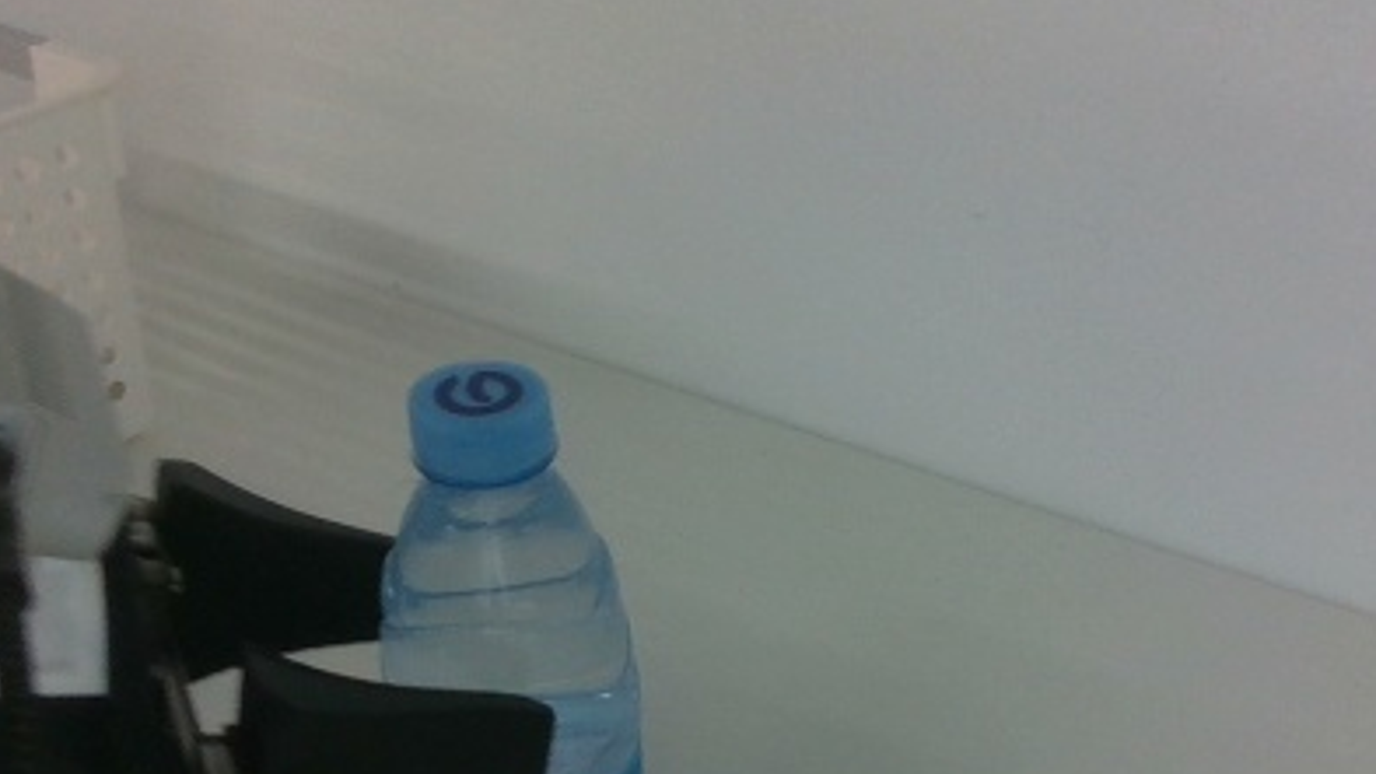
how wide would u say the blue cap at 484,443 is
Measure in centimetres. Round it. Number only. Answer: 3
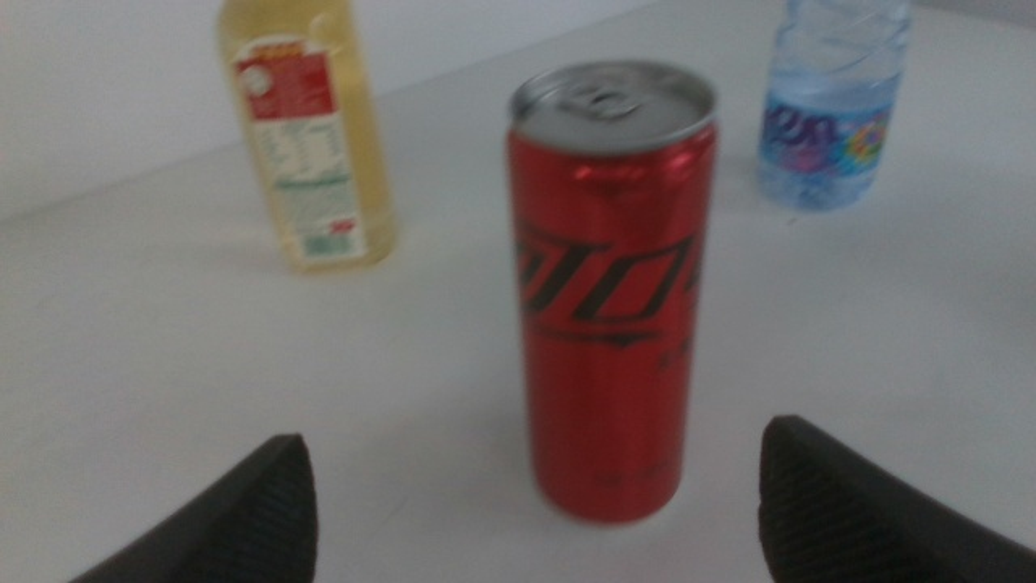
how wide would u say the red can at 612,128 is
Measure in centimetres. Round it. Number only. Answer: 5
